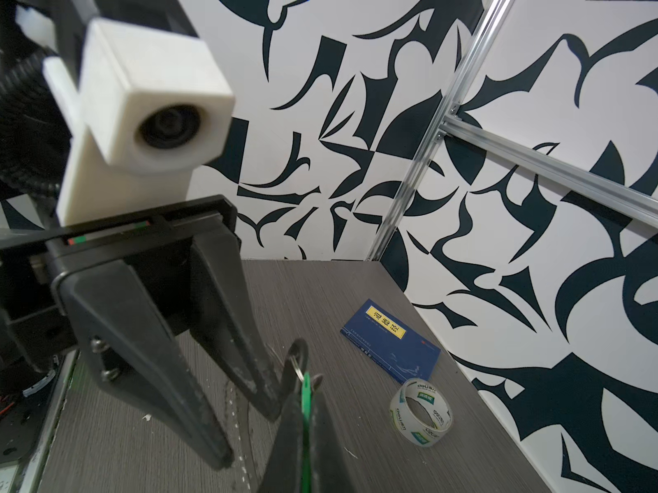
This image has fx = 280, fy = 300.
Question: Could you estimate how far the spot at pixel (560, 143) is from the camera, in inches?
Answer: 21.2 inches

Question: Can you tell me whether the spot at pixel (283, 225) or the spot at pixel (380, 75) is closer to the camera?
Answer: The spot at pixel (380, 75)

Question: Determine the distance from the spot at pixel (287, 312) to the spot at pixel (283, 225). (in inches)
Answer: 9.9 inches

Question: Report the depth value at the spot at pixel (89, 441). (in inches)
Answer: 12.2 inches

Question: Estimate the distance between the camera and the spot at pixel (199, 125). (in inches)
Answer: 3.2 inches

Question: Depth of the spot at pixel (287, 312) from the viewer, in inches?
Answer: 23.1 inches

